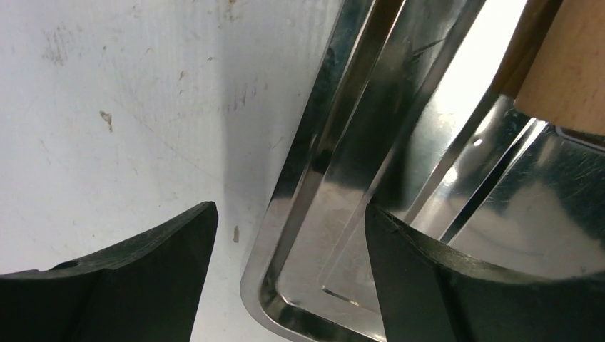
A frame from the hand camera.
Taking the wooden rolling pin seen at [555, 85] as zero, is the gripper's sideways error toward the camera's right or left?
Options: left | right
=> left
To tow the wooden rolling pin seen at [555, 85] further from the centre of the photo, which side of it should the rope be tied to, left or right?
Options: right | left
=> right
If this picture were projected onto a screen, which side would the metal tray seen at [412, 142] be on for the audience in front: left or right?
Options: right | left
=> right
